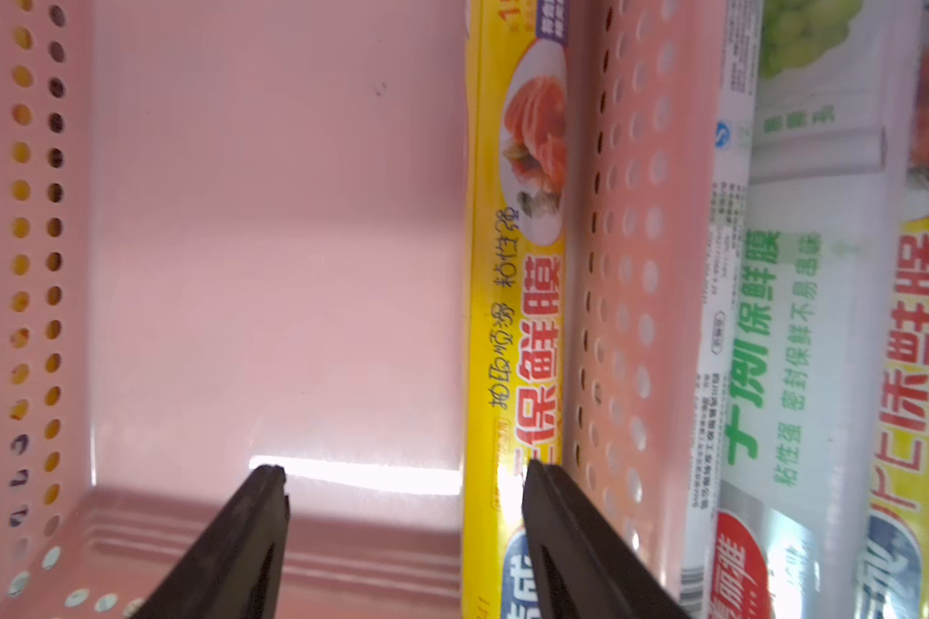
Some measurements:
Prompt: How far must I translate sideways so my jaws align with the white-green roll located at (783, 269) in m?
Response: 0.132 right

Prompt: vertical gripper-frame offset to the white-green roll located at (783, 269) in m?
Response: 0.014 up

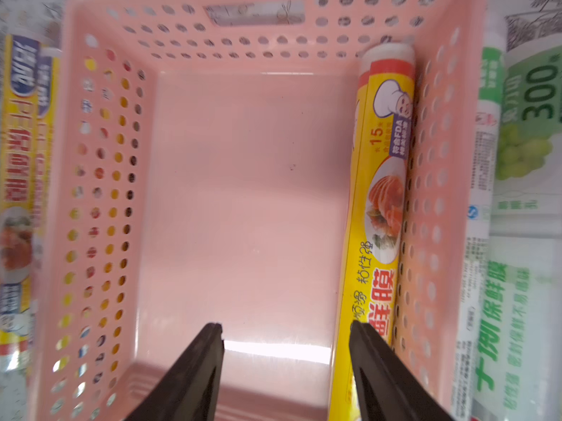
Prompt: How far must I translate sideways so my jaws align with the thicker white roll located at (535, 160) in m?
Response: 0.152 right

Prompt: vertical gripper-frame offset to the boxed roll located at (376, 215) in m?
Response: 0.007 up

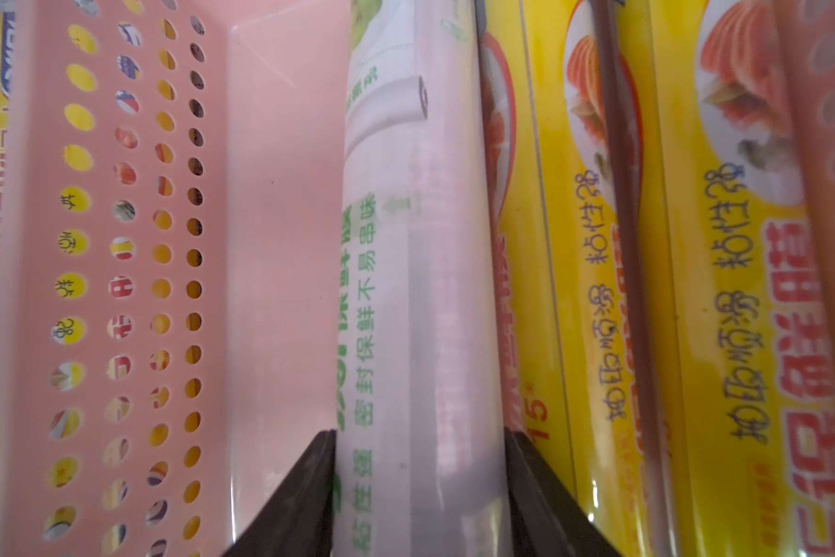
Prompt: How far must I translate sideways so my jaws align with the white-green roll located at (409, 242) in m?
Response: 0.002 left

Prompt: vertical gripper-frame offset to the white-green roll in m?
Response: 0.056 up

